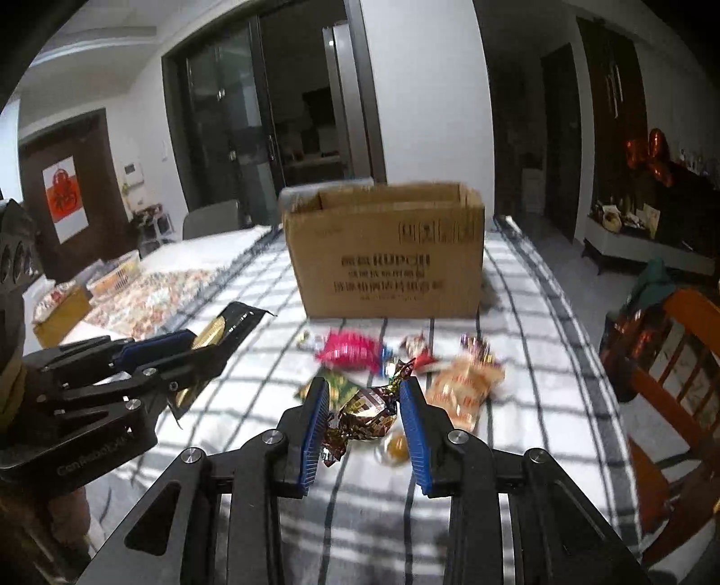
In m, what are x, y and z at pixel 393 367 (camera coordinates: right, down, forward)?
(0.030, 0.060, 0.286)

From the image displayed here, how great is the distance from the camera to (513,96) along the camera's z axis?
7.781 ft

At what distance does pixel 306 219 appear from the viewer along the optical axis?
0.30m

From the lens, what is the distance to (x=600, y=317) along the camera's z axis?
1.28 metres

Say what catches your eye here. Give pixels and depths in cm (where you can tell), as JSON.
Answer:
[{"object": "pink packet", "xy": [349, 351], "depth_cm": 28.6}, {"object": "shiny brown twist-wrapped candy", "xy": [365, 412]}, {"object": "open cardboard box", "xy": [387, 266], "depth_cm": 31.6}, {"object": "small round yellow sweet", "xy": [396, 446], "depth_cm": 20.9}, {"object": "orange bag", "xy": [464, 387], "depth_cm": 22.1}, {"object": "orange wooden chair", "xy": [675, 360]}]

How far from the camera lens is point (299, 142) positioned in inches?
133.18

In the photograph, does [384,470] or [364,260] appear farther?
[364,260]

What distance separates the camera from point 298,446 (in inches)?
2.99

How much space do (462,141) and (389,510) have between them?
1.52m

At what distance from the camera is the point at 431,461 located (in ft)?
0.23

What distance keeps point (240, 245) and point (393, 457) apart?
2.490 feet

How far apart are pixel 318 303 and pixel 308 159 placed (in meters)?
3.94

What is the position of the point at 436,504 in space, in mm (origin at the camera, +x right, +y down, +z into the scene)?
(55, 149, 169)

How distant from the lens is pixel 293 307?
427 millimetres

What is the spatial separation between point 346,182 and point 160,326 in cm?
69.0

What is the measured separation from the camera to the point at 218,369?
135 mm

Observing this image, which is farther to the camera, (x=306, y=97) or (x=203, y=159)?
(x=306, y=97)

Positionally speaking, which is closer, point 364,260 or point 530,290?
point 364,260
